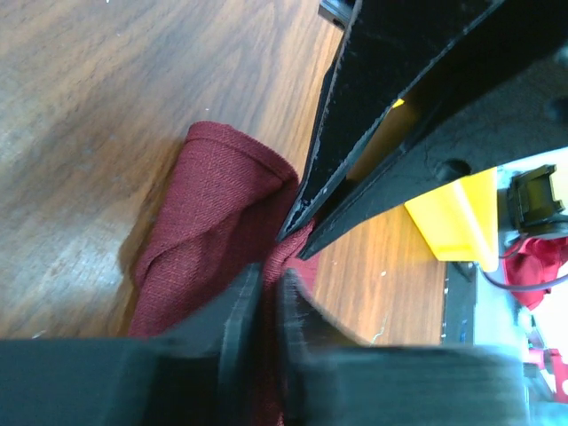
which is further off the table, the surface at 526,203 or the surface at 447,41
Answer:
The surface at 447,41.
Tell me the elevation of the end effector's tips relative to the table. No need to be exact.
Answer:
3 centimetres.
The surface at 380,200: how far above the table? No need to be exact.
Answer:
9 centimetres.
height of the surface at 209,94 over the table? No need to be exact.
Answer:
0 centimetres.
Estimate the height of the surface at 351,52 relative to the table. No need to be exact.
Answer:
10 centimetres.
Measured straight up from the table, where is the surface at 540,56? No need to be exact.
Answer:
14 centimetres.
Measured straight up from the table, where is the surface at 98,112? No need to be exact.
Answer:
0 centimetres.
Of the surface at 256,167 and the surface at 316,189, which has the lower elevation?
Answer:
The surface at 256,167.
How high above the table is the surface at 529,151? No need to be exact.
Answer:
13 centimetres.
